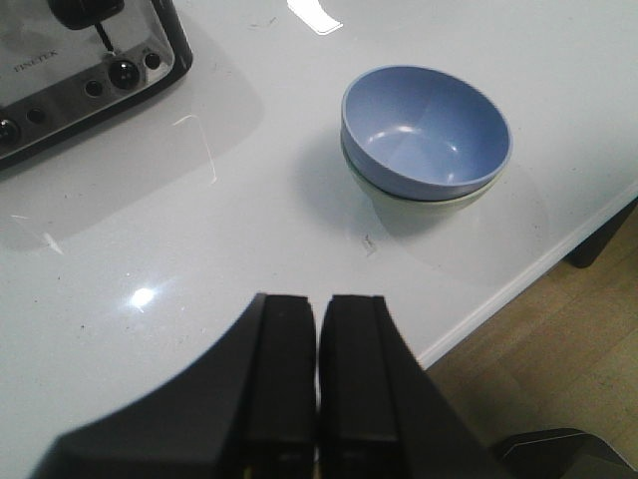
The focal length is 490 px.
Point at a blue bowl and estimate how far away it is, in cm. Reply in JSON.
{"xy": [424, 135], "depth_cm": 43.3}
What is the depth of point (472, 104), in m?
0.412
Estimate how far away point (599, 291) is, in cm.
119.2
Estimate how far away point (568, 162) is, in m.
0.436
